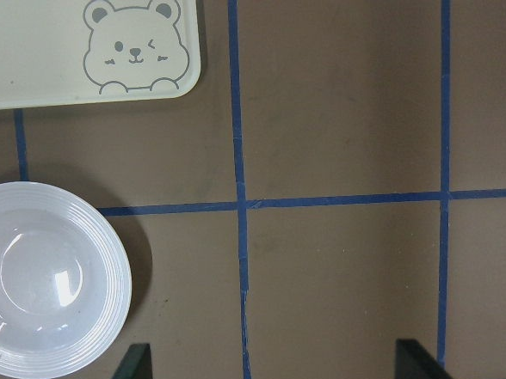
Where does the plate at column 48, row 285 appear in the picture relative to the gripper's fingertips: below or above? above
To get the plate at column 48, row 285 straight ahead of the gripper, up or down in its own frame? down
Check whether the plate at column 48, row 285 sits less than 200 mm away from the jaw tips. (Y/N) N
